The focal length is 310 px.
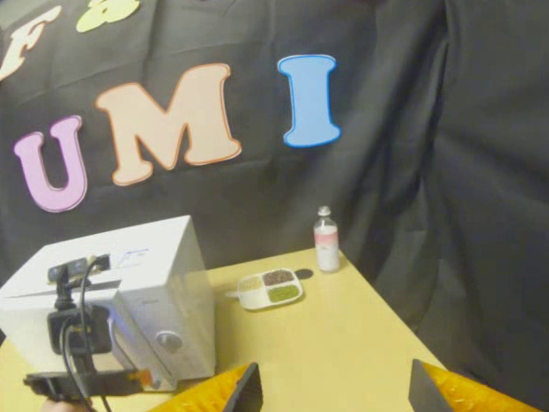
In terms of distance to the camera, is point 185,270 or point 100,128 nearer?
point 185,270

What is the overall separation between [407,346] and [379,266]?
0.539 metres

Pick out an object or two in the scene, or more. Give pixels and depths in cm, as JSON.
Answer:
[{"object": "microwave", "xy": [146, 293], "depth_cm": 37.8}, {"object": "food tray", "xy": [269, 289], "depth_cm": 71.2}]

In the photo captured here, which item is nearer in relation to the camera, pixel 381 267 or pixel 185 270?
pixel 185 270

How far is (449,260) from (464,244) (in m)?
0.144

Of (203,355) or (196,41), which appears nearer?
(203,355)

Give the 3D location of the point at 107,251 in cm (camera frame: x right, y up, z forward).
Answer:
(-33.8, -8.6, 51.7)

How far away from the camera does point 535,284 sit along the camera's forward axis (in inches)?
17.90

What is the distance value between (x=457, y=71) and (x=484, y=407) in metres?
0.912

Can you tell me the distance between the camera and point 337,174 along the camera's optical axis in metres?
0.820

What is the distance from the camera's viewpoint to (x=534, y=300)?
0.452 meters

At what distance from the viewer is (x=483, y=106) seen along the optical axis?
23.07 inches

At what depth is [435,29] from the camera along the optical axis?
661 mm

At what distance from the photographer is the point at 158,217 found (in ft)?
2.602

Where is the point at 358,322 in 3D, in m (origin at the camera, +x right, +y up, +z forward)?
(0.166, -0.267, 0.543)

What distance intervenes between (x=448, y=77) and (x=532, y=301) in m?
0.745

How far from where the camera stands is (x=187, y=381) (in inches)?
17.48

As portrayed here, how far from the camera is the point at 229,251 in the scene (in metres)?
0.858
